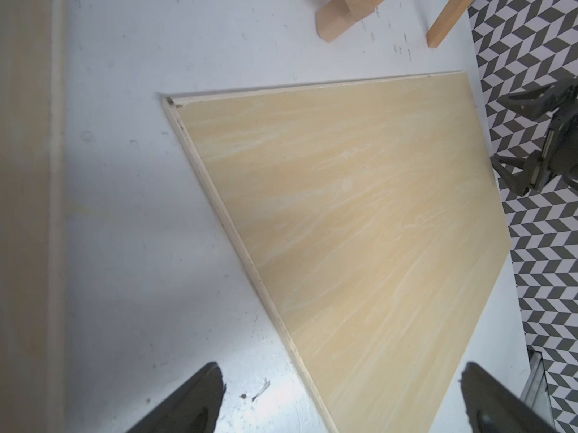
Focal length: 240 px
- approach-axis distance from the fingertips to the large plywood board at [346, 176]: 14.2 cm
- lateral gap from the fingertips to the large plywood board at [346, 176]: right by 2.1 cm
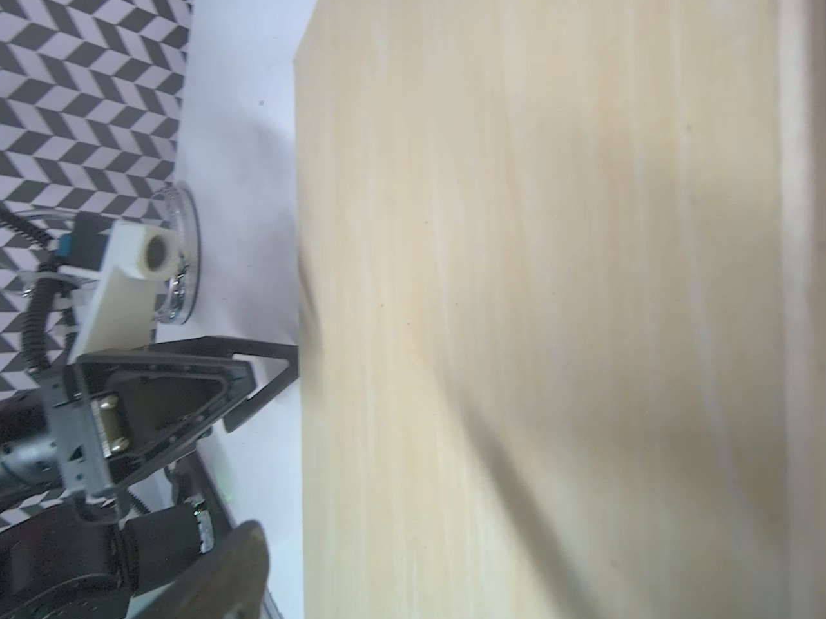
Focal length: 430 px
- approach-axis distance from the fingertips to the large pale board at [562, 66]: 4.6 cm
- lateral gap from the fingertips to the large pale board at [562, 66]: right by 2.3 cm
